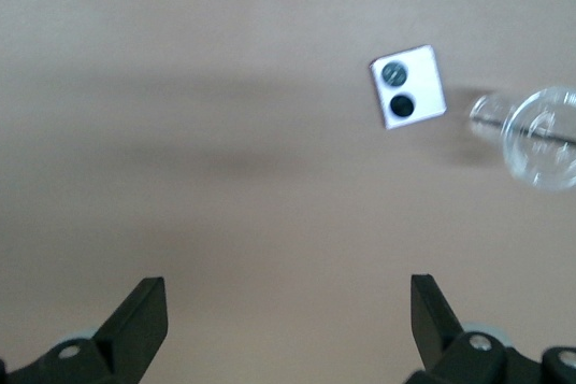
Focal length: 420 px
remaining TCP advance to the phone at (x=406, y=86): 359 millimetres
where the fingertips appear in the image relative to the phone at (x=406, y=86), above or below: below
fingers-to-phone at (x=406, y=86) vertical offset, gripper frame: 73 millimetres up
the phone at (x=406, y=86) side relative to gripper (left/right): right
